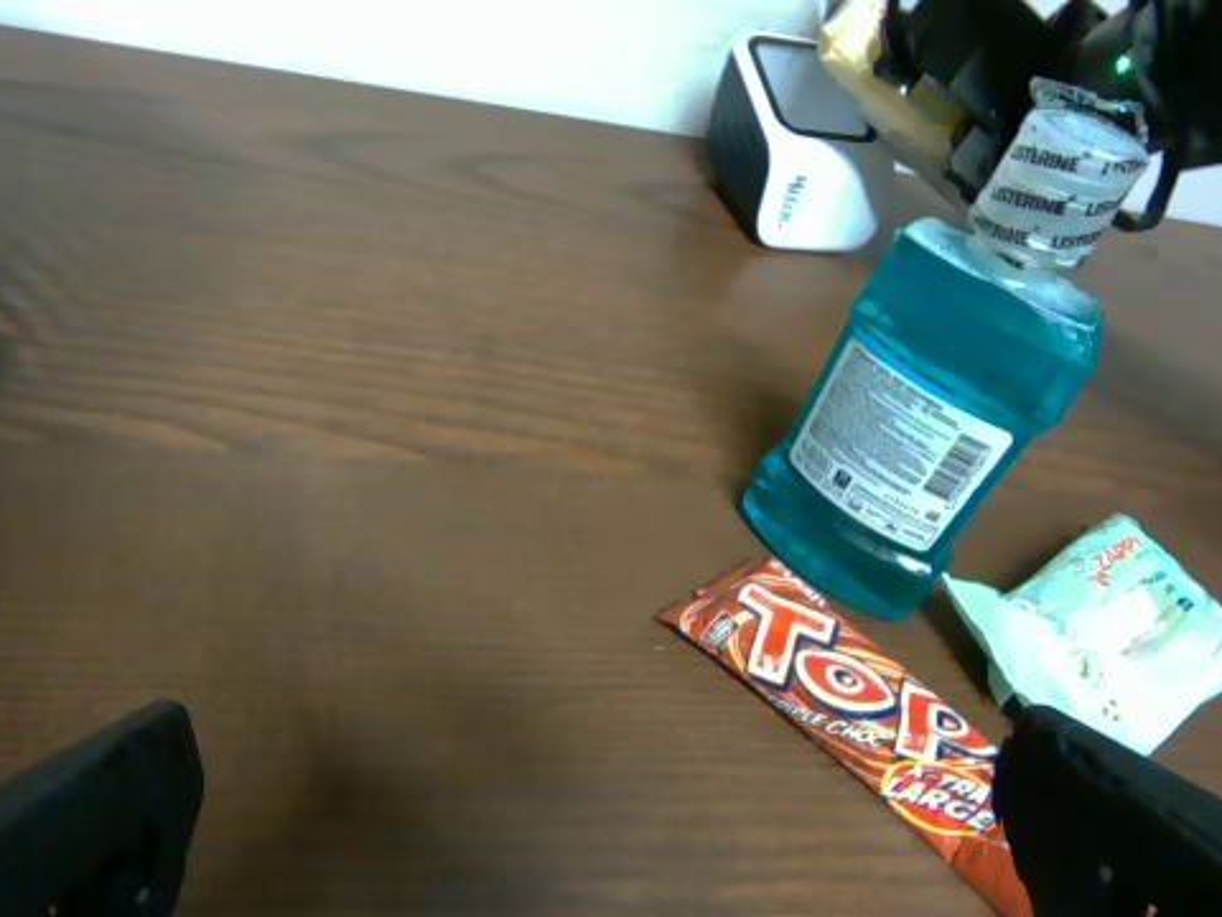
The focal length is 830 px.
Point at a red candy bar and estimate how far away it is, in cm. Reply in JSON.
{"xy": [772, 627], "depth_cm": 27.1}
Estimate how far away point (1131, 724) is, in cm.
27.4
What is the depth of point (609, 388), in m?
0.37
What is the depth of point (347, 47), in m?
0.53
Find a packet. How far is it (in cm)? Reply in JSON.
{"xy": [1111, 640], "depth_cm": 29.0}
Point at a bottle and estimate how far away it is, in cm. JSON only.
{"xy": [963, 357], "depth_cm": 24.1}
